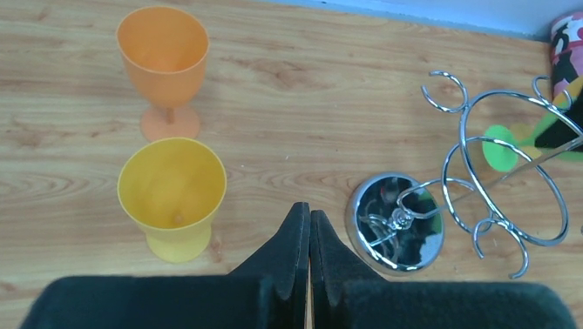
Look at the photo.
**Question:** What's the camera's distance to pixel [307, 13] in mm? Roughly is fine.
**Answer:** around 657 mm

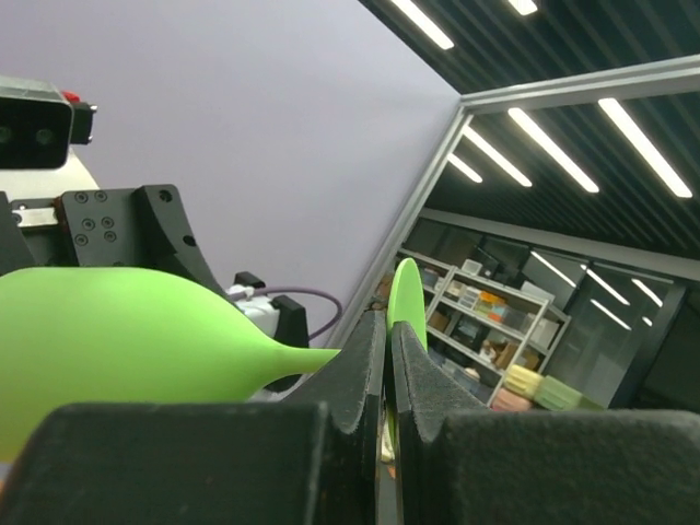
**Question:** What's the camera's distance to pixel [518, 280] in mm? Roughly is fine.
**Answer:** around 5008 mm

